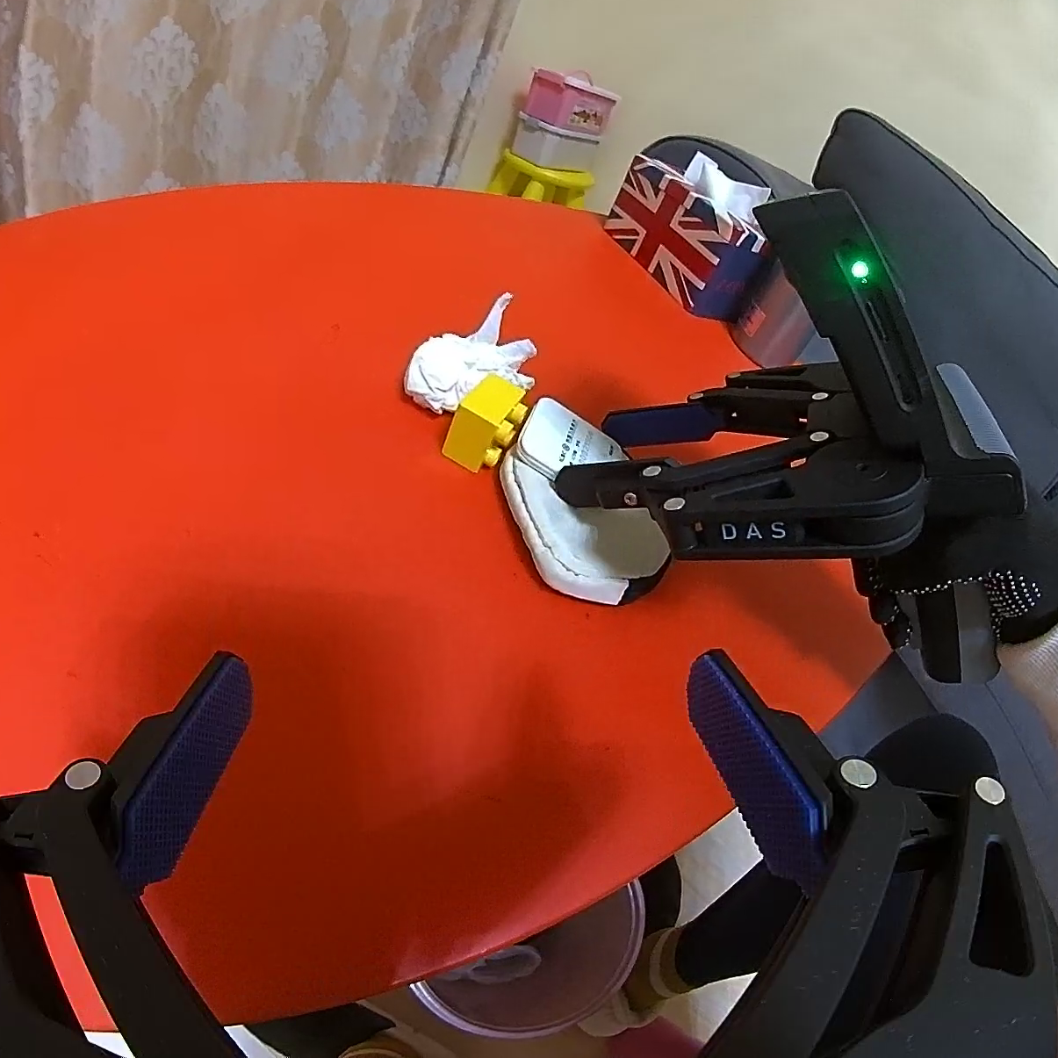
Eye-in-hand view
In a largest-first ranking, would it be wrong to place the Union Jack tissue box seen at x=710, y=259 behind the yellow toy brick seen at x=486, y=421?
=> yes
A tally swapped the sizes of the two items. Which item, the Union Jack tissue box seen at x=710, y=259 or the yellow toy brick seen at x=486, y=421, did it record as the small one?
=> the Union Jack tissue box
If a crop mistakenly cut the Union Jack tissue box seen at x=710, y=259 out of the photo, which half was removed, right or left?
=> right
